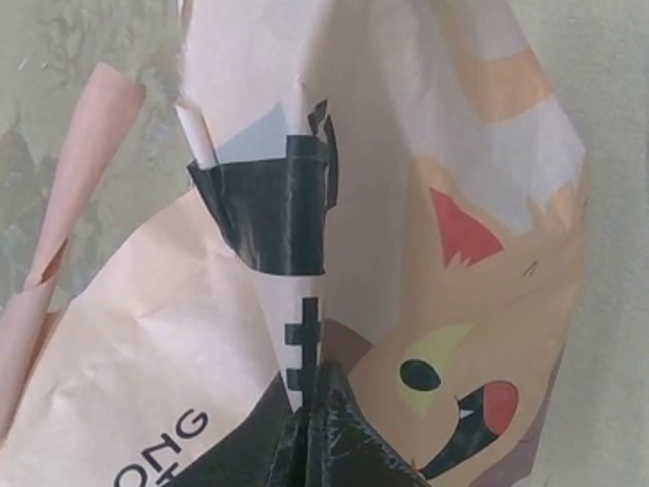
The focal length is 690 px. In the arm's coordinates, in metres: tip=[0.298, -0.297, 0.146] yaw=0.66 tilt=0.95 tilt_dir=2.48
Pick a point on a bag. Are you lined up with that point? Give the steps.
Bag: at (390, 166)
Spot straight below the gripper: (429, 350)
Gap right in the picture ≈ 0.021 m (as if seen from straight overhead; perspective puts the point's pixel left of the landing spot)
Gap up in the picture ≈ 0.042 m
Picture right, in the arm's axes = (cos(yaw), sin(yaw)) = (cos(0.66), sin(0.66)) = (0.790, 0.613)
Picture up, in the arm's axes = (-sin(yaw), cos(yaw)) = (-0.613, 0.790)
Move = gap right · picture right + gap up · picture up = 0.021 · (0.790, 0.613) + 0.042 · (-0.613, 0.790) = (-0.009, 0.046) m
New position = tip + move = (0.298, -0.297) + (-0.009, 0.046) = (0.289, -0.251) m
Length of the move = √((-0.009)² + 0.046²) = 0.047 m
Lined up (within 0.02 m)? 0.047 ≥ 0.02, so no
